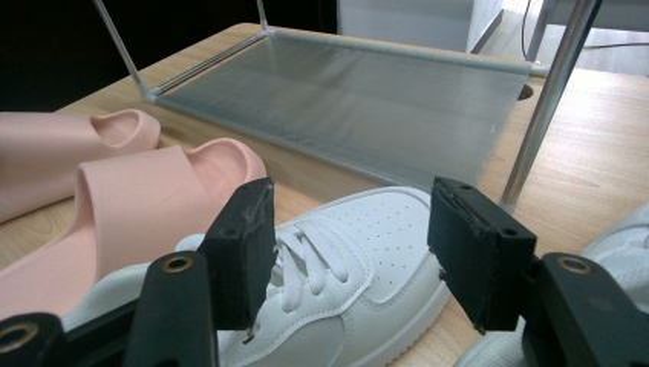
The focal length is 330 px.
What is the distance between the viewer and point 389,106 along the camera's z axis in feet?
1.280

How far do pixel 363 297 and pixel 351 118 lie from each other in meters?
0.256

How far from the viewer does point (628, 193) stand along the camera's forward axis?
26.5cm

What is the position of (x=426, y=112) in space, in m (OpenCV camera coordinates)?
(0.115, -0.079, 0.373)

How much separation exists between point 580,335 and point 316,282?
0.114m

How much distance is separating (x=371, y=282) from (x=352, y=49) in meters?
0.436

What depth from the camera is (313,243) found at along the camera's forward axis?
17.3 centimetres

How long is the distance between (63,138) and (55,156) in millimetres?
20

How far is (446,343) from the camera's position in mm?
200

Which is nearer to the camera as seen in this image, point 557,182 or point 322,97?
point 557,182

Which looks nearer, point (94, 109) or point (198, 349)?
point (198, 349)

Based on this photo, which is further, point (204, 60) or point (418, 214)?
point (204, 60)

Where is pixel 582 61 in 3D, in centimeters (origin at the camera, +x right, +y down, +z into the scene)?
(130.7, -60.9, 166.6)

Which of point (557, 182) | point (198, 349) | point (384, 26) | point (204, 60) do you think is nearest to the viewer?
point (198, 349)

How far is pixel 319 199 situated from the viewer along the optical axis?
29.8cm

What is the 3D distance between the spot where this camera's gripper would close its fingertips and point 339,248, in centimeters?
6.5

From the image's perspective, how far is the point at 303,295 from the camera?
146 millimetres

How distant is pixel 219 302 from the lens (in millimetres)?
74

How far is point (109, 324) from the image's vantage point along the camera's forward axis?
6.2 cm

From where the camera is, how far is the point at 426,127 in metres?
0.353

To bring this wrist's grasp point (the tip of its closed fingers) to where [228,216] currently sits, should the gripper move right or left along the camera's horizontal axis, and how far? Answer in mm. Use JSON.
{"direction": "left", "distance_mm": 32}

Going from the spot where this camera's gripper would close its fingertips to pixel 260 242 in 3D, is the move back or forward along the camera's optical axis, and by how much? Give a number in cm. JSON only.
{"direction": "back", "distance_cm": 2.7}

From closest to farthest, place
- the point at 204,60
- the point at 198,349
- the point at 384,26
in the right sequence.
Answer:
the point at 198,349 < the point at 204,60 < the point at 384,26

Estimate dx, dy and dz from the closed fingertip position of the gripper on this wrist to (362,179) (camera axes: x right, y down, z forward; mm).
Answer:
(27, -9, 197)

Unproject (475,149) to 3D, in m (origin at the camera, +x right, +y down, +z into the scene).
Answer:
(0.146, -0.032, 0.319)

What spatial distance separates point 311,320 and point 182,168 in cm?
17.0

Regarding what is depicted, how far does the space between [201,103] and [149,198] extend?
0.833 feet
